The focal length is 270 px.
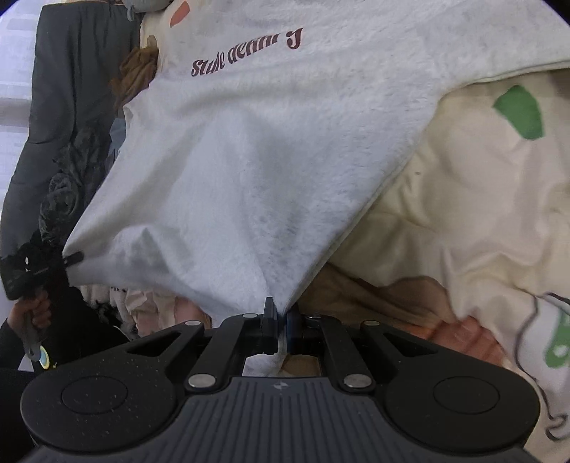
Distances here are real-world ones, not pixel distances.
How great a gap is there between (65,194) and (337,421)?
89.0 centimetres

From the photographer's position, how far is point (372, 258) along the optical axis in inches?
7.91

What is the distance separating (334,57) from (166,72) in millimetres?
467

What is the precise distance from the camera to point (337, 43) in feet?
0.721

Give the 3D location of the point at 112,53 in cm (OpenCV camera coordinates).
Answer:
(-52.9, -57.6, 52.6)

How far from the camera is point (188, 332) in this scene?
0.268 feet

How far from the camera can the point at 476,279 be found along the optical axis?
14.8 centimetres

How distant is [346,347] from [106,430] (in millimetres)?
68

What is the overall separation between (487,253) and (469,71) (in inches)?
5.73

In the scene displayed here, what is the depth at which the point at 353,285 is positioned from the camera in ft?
0.688

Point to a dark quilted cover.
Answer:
[71, 89]

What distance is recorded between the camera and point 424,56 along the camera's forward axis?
0.537 ft

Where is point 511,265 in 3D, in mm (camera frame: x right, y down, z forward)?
(153, 17, 131)

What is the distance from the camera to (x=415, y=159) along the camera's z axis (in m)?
0.183

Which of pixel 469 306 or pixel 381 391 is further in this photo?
pixel 469 306

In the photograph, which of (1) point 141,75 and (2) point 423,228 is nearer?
(2) point 423,228

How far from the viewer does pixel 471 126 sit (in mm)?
149

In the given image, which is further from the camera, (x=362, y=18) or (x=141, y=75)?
(x=141, y=75)
